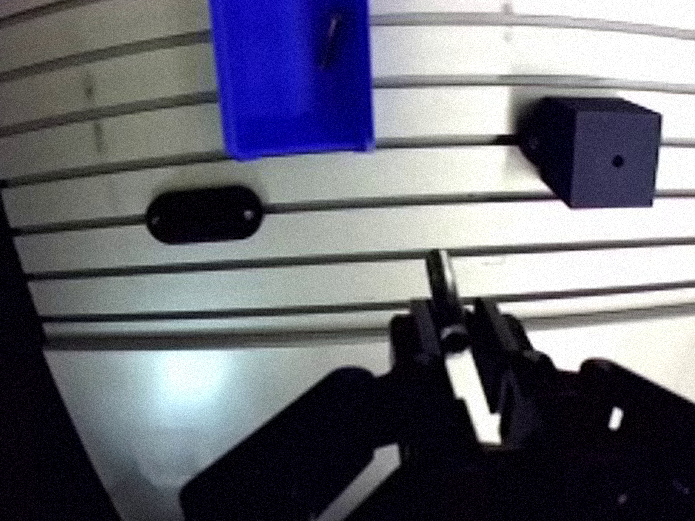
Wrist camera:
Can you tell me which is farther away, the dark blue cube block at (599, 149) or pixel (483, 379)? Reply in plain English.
The dark blue cube block at (599, 149) is more distant.
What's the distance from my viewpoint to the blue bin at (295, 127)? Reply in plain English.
Close to 41.2 cm.
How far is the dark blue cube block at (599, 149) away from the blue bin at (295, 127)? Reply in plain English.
22.9 cm
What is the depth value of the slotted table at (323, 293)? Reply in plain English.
49.2 cm or so.
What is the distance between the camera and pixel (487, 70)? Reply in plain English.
I'd say 40.4 cm.
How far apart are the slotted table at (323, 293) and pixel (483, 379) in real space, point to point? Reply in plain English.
I get 33.9 cm.
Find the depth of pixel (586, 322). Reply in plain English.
Somewhere near 49.8 cm.
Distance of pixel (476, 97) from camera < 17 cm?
no
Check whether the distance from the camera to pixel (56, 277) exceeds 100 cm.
no
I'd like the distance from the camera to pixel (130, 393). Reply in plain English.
The depth is 53.1 cm.
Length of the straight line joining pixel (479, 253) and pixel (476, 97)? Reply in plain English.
approx 14.0 cm
